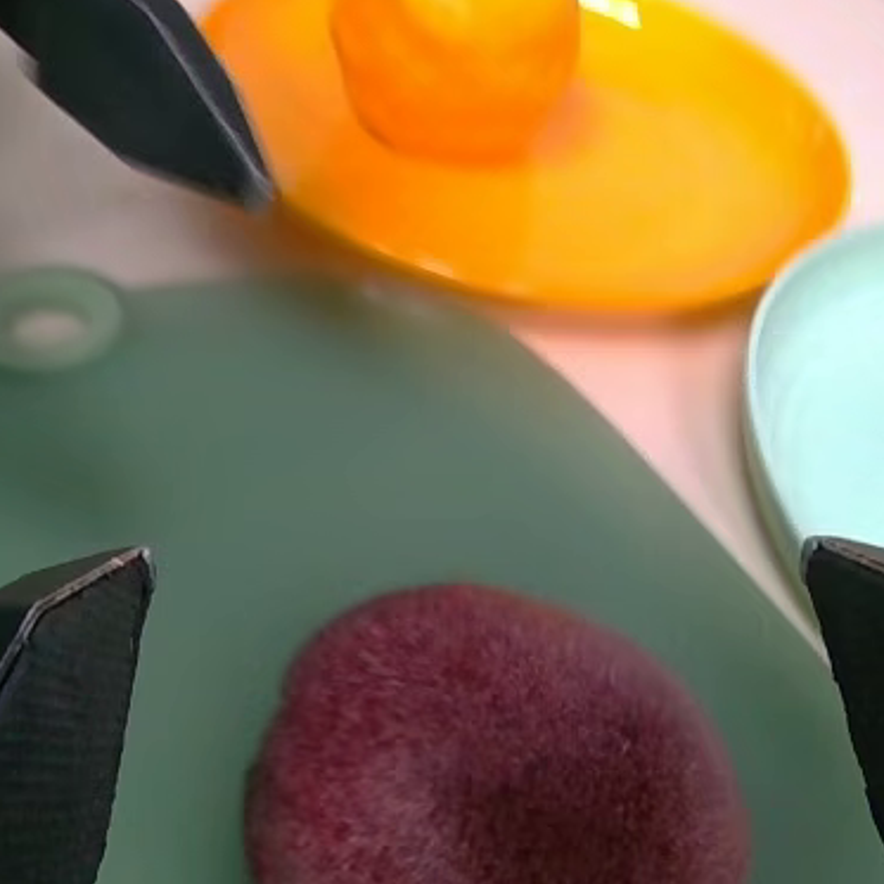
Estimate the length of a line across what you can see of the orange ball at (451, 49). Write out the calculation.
Real size ≈ 6.8 cm
Edges: (337, 49), (577, 49)
Apparent size = 577 - 337 = 240 px
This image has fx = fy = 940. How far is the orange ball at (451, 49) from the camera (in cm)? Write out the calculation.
Distance from the camera = focal length · real size / apparent size = 940 · 6.8 / 240 = 26.6 cm
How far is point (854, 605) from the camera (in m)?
0.09
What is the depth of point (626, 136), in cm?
30.7
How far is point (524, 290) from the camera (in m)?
0.23
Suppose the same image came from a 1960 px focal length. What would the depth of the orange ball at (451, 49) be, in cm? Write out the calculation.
Distance from the camera = focal length · real size / apparent size = 1960 · 6.8 / 240 = 55.5 cm
